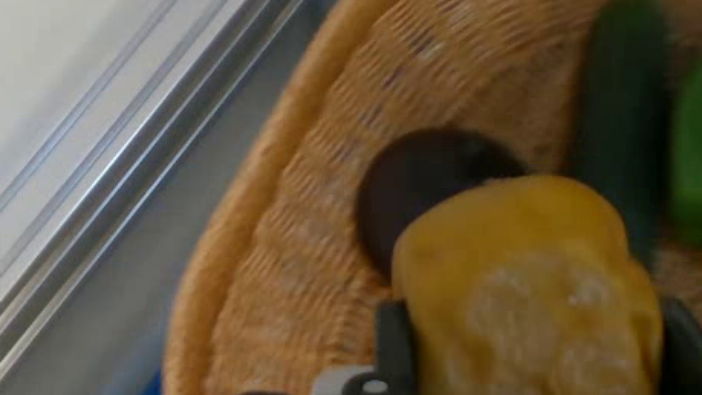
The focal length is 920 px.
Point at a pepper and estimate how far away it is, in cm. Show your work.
Location: (537, 326)
Endpoints: (417, 337), (660, 332)
Size in the image = √((660 − 417)² + (337 − 332)²) = 243 px
True size ≈ 4.2 cm
Depth = focal length × true size / size in the image = 920 × 4.2 / 243 = 15.9 cm
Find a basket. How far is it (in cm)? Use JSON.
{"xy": [279, 280], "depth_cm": 42.6}
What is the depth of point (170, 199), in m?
0.620
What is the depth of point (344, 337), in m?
0.430
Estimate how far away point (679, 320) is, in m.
0.165
